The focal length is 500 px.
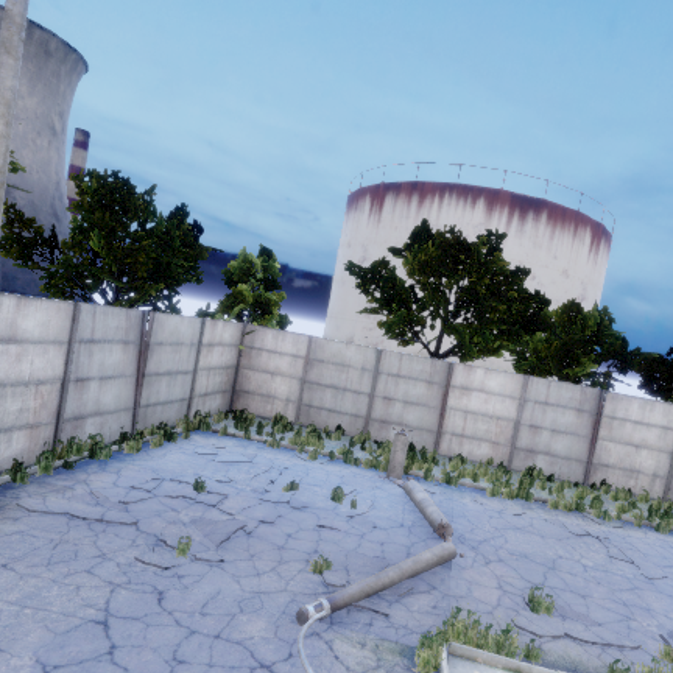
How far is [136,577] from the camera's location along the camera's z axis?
7836 millimetres

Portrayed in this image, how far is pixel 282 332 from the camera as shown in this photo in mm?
20908

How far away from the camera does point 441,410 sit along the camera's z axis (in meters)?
19.2

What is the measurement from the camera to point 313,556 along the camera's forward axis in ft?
30.2

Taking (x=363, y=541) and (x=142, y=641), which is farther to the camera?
(x=363, y=541)

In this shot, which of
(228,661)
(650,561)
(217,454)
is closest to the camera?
(228,661)

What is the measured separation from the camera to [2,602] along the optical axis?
22.6ft

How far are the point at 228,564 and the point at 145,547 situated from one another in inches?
57.3

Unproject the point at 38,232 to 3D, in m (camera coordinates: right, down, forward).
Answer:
(-9.56, -3.29, 17.74)

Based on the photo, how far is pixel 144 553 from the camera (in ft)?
27.7

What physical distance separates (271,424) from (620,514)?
12146mm

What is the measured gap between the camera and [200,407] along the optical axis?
61.9ft

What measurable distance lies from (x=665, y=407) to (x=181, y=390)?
681 inches

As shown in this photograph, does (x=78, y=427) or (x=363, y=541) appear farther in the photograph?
(x=78, y=427)

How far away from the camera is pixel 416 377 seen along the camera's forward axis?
1938 cm

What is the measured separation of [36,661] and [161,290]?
16152mm

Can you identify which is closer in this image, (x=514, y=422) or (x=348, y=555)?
(x=348, y=555)

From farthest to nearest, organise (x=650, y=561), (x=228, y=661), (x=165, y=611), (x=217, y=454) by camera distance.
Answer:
(x=217, y=454)
(x=650, y=561)
(x=165, y=611)
(x=228, y=661)

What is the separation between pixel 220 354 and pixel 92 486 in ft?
29.1

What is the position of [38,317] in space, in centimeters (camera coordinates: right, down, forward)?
(-622, -36, 1145)

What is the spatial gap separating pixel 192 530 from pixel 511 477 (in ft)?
37.6

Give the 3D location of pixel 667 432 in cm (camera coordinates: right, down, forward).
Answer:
(1230, 359, 1699)

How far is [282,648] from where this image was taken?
6.49 metres
